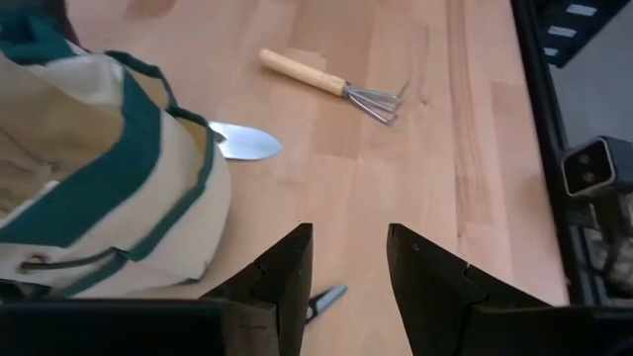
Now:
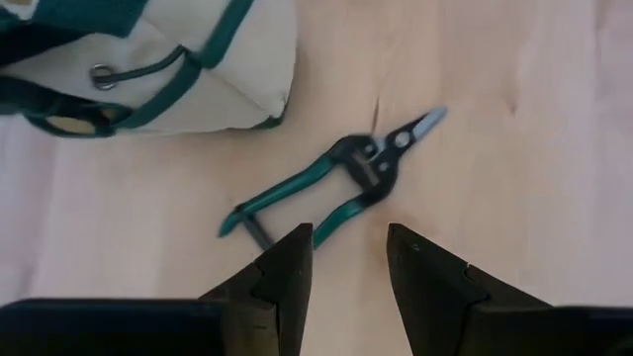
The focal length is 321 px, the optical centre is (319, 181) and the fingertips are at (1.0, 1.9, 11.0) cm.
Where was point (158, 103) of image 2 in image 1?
[82, 283]
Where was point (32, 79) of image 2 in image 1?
out of view
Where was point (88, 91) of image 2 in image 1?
[10, 274]
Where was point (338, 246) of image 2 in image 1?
out of view
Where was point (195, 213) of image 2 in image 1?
out of view
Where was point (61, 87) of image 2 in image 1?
out of view
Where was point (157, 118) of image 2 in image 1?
[81, 292]
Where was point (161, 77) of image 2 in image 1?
[88, 267]
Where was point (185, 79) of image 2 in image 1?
[109, 269]
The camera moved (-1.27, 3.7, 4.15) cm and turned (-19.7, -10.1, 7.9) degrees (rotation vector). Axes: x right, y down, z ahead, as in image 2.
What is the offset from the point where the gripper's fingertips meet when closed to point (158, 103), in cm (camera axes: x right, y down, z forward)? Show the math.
In image 1: (82, 283)
Lens distortion: small
Corrected for the turn = (82, 283) rotated by (19.7, 10.1, -7.9) degrees = (177, 188)
Shift in y = 188 - 103 = 85 px
Pixels from centre = 188 - 181 = 7 px
Depth = (focal length * move down - pixels from centre * move ahead) / shift = (321 * 3.7 - 7 * 4.15) / 85 = (1187.7 - 29.05) / 85 = 1158.65 / 85 = 13.6 cm
Right of the camera = (x - centre x) * depth / focal length = (158 - 319) * 13.6 / 321 = -6.8 cm
Down from the camera = (y - centre y) * depth / focal length = (103 - 181) * 13.6 / 321 = -3.3 cm
Offset = (right, down, depth) - fingertips = (-6.8, -3.3, 13.6) - (1.0, 1.9, 11.0) = (-7.8, -5.2, 2.6) cm
Between the fingers? no
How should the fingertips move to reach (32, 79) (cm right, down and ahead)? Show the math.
In image 1: out of view, so can't triangulate
Estimated depth: about 10.6 cm
Right of the camera = (x - centre x) * depth / focal length = (32 - 319) * 10.6 / 321 = -9.5 cm
Down from the camera = (y - centre y) * depth / focal length = (79 - 181) * 10.6 / 321 = -3.4 cm
Offset = (right, down, depth) - fingertips = (-9.5, -3.4, 10.6) - (1.0, 1.9, 11.0) = (-10.5, -5.3, -0.4) cm
Between the fingers? no
